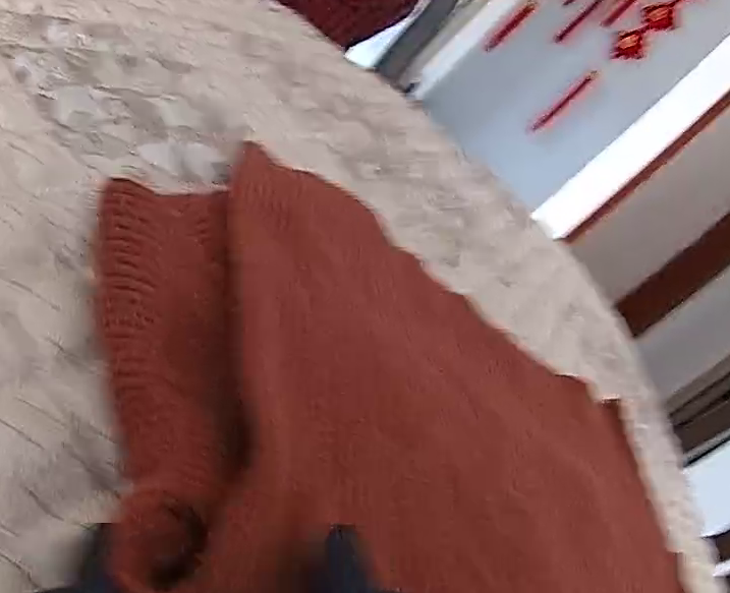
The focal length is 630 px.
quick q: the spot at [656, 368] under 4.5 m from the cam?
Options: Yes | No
Yes
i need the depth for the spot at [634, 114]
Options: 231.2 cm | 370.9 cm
231.2 cm
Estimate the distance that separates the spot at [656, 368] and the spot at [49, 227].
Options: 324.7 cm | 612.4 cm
324.7 cm
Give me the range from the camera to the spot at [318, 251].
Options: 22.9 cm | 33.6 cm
22.9 cm
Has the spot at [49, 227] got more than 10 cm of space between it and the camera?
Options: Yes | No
Yes
